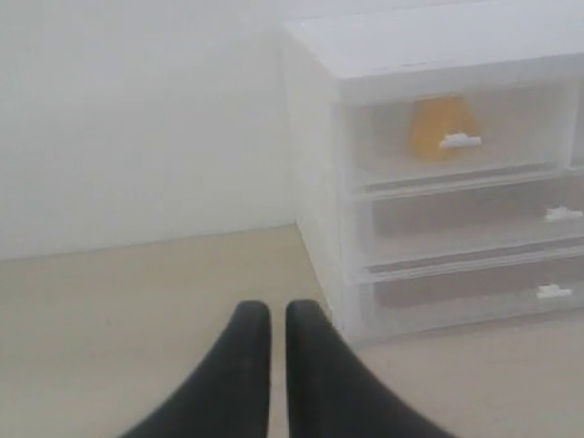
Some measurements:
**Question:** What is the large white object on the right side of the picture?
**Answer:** It is a drawer unit with translucent drawers.

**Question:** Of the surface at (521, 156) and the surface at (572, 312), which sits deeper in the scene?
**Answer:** The surface at (572, 312) sits farther back.

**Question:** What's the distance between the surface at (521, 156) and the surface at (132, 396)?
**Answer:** 356 mm

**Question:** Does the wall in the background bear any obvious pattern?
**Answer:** No, the wall appears plain and pale, with no obvious pattern.

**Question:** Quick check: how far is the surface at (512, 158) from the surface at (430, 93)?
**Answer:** The distance is about 94 mm.

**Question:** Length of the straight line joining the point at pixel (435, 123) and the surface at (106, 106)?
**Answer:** Estimated: 357 mm.

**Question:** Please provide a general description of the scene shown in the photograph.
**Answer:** A white unit with three translucent drawers stands on a light beige surface in front of a pale wall. An orange-yellow object is visible through the front of the top drawer. The dark fingers of a gripper extend into view from the bottom edge.

